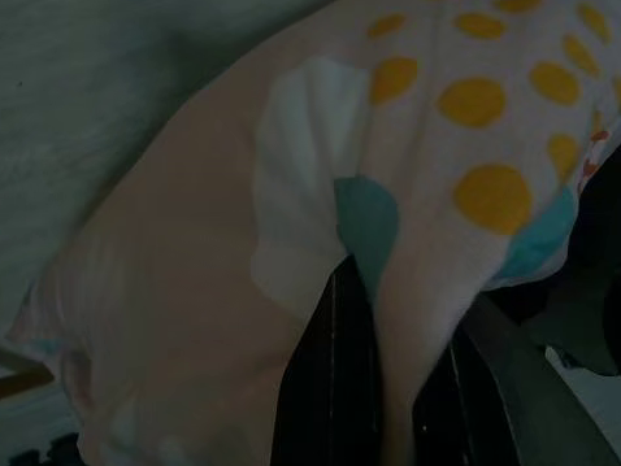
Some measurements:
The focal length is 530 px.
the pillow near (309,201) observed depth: 12.7 cm
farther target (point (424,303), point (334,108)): Point (334,108)
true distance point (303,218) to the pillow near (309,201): 0.4 cm
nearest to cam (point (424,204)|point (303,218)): Point (424,204)
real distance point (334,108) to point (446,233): 5.9 cm
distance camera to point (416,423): 6.8 cm
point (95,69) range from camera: 62.0 cm
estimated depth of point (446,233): 7.3 cm
